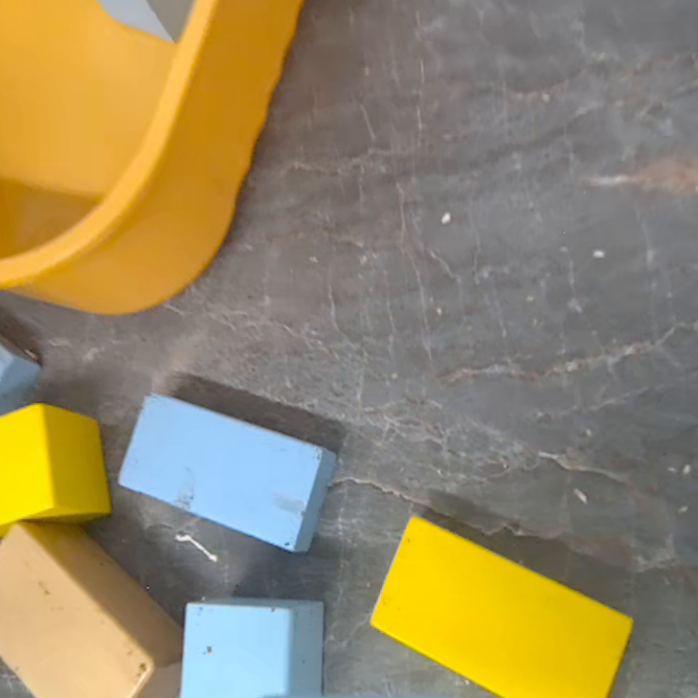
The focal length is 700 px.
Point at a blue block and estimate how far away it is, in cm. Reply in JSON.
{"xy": [243, 475], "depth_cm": 20.3}
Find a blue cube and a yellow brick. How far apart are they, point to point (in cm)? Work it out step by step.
Blue cube: pixel (250, 642), depth ≈ 17.8 cm
Yellow brick: pixel (473, 610), depth ≈ 18.1 cm
Gap in the image plane ≈ 5.7 cm
Depth gap = 18.1 - 17.8 = 0.3 cm
Distance = √(gap in the image plane² + depth gap²) = √(5.7² + 0.3²) = 5.7 cm
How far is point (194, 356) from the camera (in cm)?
23.1
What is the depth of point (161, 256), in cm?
20.2
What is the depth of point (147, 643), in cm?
19.0
